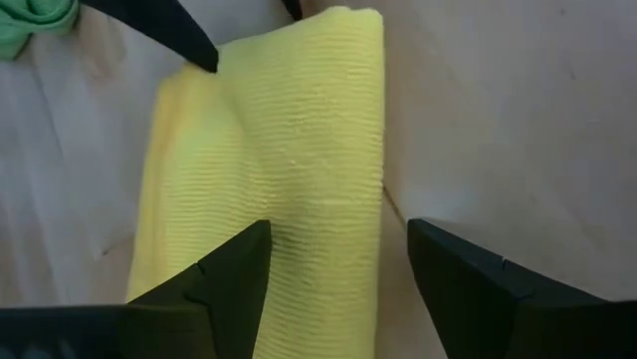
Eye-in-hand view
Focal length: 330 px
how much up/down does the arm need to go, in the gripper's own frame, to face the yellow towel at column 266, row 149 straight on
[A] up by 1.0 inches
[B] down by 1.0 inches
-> [A] up by 1.0 inches
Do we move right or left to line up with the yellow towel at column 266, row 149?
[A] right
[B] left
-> [B] left
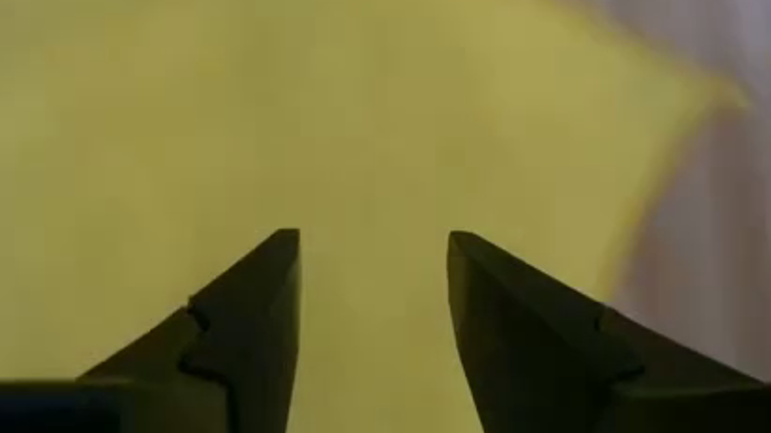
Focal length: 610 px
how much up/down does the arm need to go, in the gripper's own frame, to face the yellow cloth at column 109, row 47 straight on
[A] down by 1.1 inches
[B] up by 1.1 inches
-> [B] up by 1.1 inches
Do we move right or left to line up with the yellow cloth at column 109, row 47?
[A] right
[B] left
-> [B] left
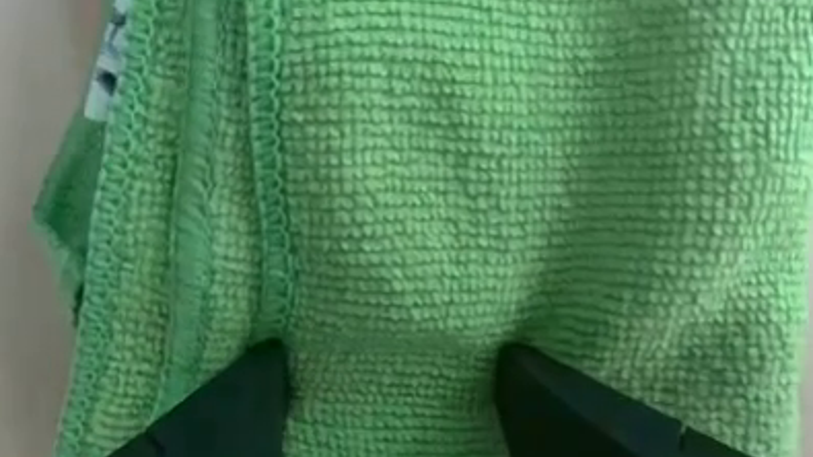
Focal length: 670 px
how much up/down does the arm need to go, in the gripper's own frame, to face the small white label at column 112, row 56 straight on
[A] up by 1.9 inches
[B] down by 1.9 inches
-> [A] up by 1.9 inches
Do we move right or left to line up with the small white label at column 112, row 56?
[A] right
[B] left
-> [B] left
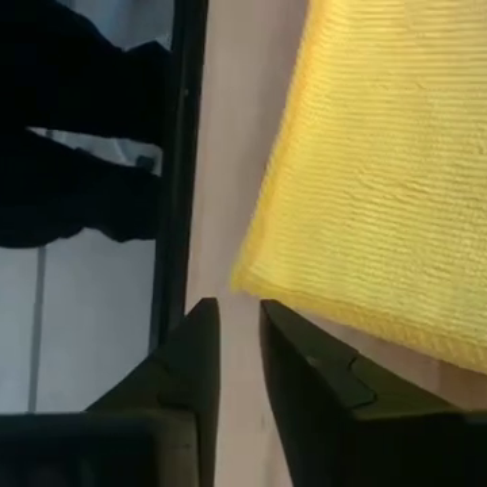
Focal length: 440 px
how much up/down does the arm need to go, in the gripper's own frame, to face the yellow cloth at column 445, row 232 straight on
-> up by 0.7 inches
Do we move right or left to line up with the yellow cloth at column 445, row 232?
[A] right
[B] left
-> [A] right
